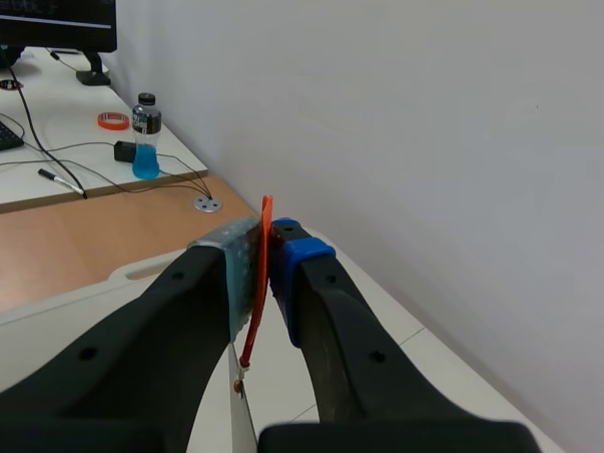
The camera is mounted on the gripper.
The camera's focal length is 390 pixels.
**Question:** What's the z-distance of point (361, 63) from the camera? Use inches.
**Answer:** 27.3 in

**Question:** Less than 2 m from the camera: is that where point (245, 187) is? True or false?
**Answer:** true

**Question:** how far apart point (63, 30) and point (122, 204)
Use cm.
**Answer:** 63.2 cm

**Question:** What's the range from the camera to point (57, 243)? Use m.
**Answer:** 0.808 m

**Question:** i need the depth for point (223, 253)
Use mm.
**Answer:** 101 mm

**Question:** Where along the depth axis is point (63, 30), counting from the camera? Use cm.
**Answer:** 115.4 cm

